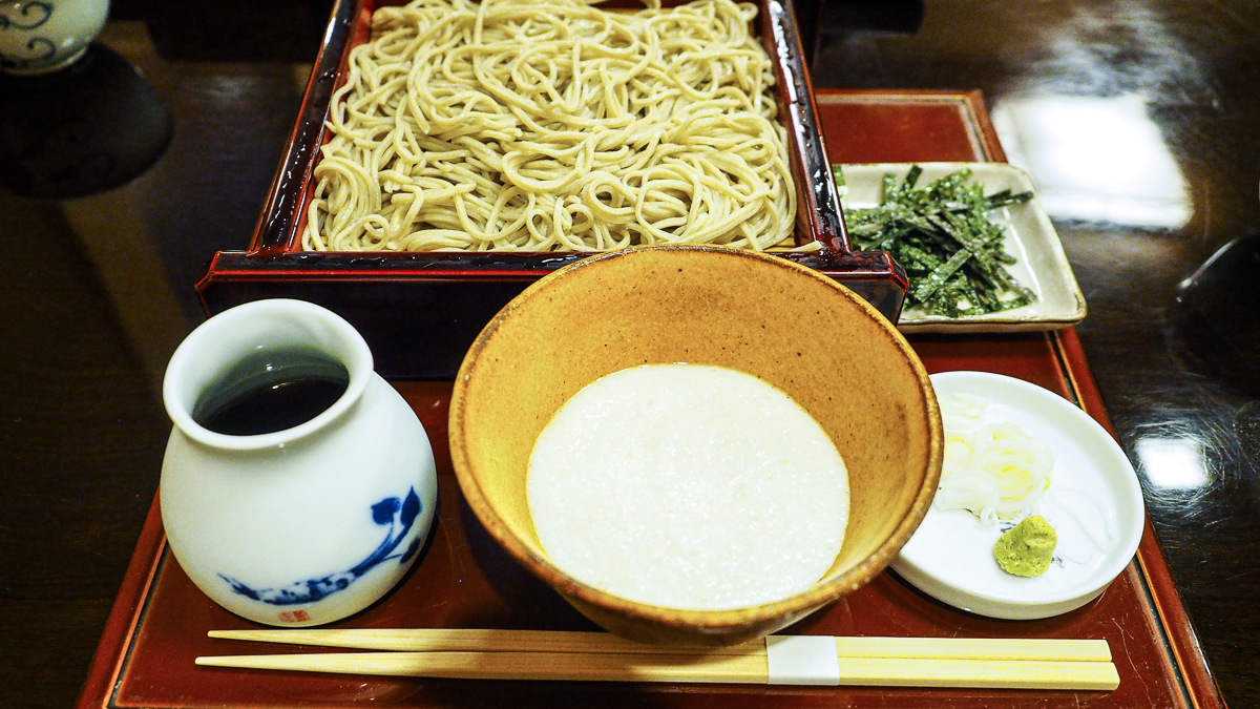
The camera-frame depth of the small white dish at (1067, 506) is 28.3 centimetres.
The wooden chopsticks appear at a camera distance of 24.7 centimetres.
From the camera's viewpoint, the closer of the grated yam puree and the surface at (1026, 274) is the grated yam puree.
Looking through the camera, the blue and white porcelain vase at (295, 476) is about 22.4 centimetres away.
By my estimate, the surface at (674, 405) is 26.2 centimetres from the camera.
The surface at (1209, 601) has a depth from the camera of 28.8 centimetres.
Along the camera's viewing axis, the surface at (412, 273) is 29.0 centimetres out.
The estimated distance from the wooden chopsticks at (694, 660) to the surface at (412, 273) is 13.3 centimetres.
